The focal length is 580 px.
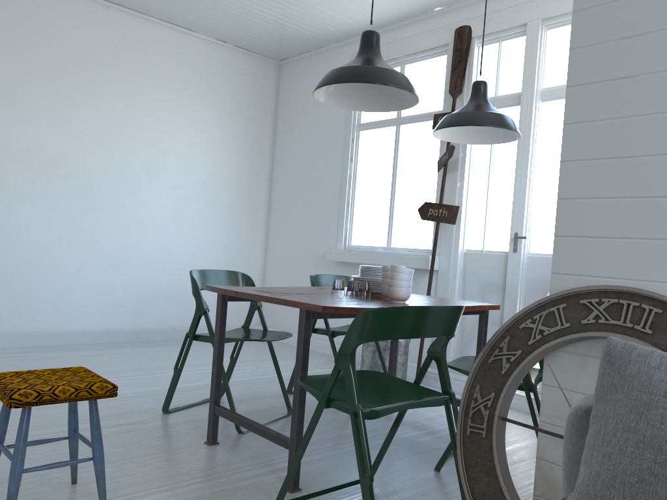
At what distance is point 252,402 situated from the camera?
437 cm

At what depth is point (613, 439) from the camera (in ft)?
4.84

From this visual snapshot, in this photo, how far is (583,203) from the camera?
87.2 inches

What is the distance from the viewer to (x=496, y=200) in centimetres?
525

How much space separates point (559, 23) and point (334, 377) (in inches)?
157

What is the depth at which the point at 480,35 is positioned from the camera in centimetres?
539

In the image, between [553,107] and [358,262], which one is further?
[358,262]

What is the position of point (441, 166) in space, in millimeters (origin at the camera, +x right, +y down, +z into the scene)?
(1023, -894, 5482)

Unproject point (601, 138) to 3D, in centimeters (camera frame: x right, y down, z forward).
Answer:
(101, -46, 218)

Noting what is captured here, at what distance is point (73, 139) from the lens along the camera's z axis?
6037 mm

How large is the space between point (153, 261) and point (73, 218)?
1.00 meters

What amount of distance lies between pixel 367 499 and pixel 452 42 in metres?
4.68

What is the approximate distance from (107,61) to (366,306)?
4825 mm

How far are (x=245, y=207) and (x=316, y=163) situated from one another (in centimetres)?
115

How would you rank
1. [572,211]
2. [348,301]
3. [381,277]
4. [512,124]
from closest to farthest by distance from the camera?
[572,211], [348,301], [381,277], [512,124]

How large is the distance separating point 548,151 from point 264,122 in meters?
3.96

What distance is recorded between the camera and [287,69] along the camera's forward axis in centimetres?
759

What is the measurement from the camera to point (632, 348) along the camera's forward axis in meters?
1.58

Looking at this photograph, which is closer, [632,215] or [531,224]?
[632,215]

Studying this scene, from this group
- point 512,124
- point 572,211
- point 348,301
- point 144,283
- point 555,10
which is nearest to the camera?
point 572,211

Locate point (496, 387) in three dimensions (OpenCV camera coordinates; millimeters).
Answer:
(657, 510, 2327)

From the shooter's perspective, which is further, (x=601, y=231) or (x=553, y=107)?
(x=553, y=107)

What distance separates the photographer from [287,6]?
5.94 meters
